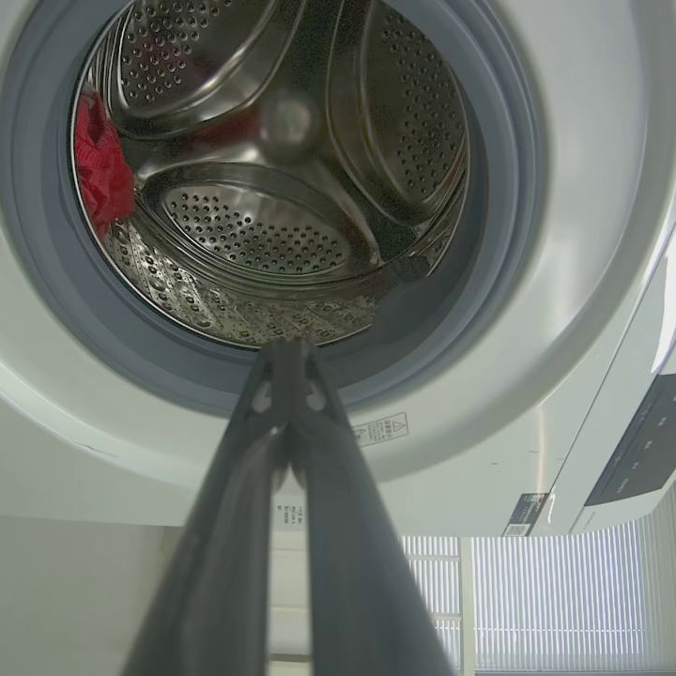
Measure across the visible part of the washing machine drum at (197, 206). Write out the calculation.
Actual size ≈ 34.5 cm
Endpoints: (2, 206), (537, 206)
Size in the image = 537 - 2 = 535 px
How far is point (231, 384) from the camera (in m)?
0.395
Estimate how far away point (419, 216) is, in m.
0.673
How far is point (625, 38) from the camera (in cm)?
23.4
